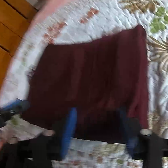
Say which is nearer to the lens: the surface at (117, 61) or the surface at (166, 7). the surface at (117, 61)
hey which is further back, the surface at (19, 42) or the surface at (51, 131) the surface at (19, 42)
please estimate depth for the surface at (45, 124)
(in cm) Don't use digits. twenty-two centimetres
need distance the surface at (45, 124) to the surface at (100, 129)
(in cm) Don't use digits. twelve centimetres
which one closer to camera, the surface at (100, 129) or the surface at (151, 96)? the surface at (100, 129)
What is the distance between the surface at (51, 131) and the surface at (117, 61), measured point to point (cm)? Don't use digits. thirteen centimetres
